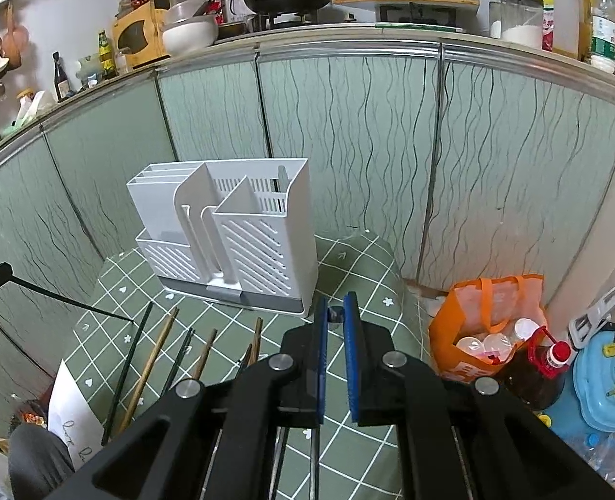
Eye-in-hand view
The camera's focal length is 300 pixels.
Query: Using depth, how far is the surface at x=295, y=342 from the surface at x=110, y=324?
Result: My estimate is 454 mm.
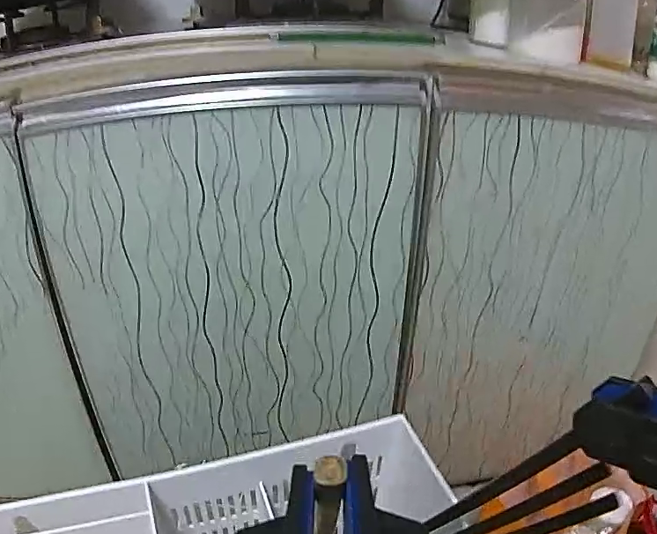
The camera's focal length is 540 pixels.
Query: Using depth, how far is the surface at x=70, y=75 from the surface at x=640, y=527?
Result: My estimate is 875 mm.
